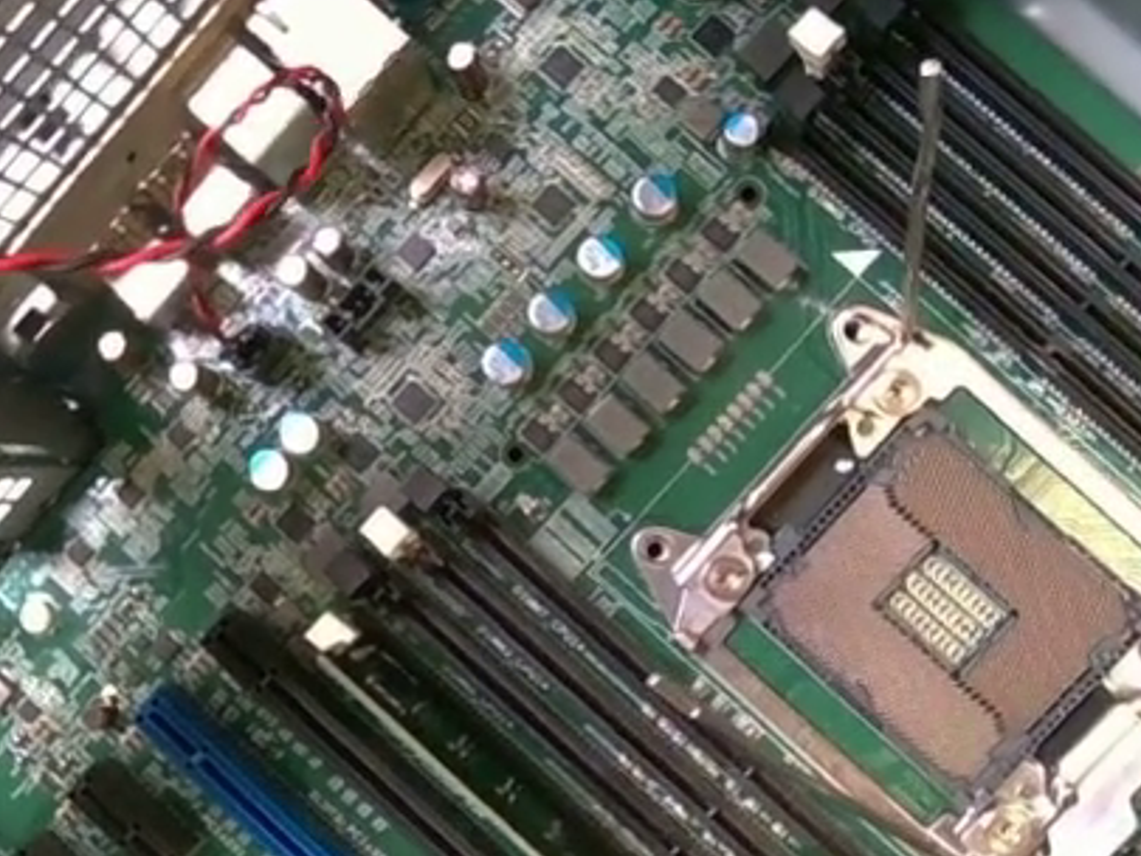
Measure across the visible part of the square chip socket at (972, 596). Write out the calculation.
Real size ≈ 8.0 cm
Edge pixels: (809, 774), (1097, 462)
Apparent size = √((1097 − 809)² + (774 − 462)²) = 425 px
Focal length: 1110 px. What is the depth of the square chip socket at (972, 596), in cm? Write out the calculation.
Depth = focal length × real size ÷ apparent size = 1110 × 8.0 ÷ 425 = 20.9 cm
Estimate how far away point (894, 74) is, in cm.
20.2
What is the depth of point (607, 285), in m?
0.213
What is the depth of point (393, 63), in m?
0.189
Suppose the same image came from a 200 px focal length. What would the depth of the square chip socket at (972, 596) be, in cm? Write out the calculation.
Depth = focal length × real size ÷ apparent size = 200 × 8.0 ÷ 425 = 3.8 cm
